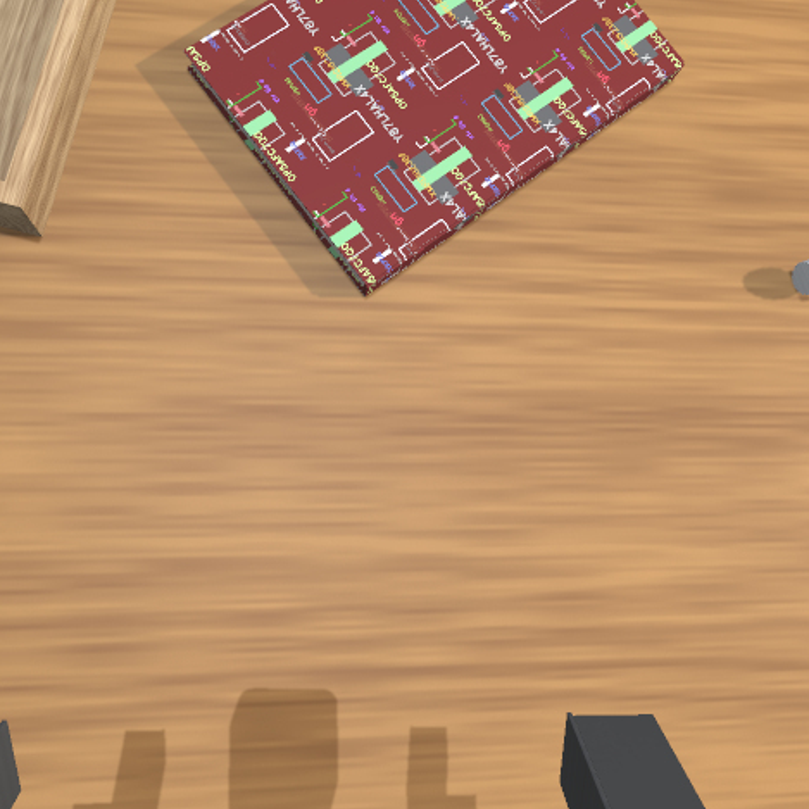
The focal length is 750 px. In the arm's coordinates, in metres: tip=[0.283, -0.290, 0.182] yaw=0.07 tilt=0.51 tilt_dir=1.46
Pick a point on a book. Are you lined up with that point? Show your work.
Book: pixel (423, 102)
Where the gripper would land: (286, 640)
Gap right in the picture ≈ 0.054 m
Gap up in the picture ≈ 0.214 m
Picture right, in the arm's axes = (cos(yaw), sin(yaw)) = (cos(0.07), sin(0.07)) = (0.998, 0.070)
Picture up, in the arm's axes = (-sin(yaw), cos(yaw)) = (-0.070, 0.998)
Move = gap right × picture right + gap up × picture up = 0.054 × (0.998, 0.070) + 0.214 × (-0.070, 0.998) = (0.039, 0.217) m
Goal = tip + move = (0.283, -0.290) + (0.039, 0.217) = (0.322, -0.073) m
Length of the move = √(0.039² + 0.217²) = 0.220 m
Lined up (within 0.02 m)? 0.220 ≥ 0.02, so no
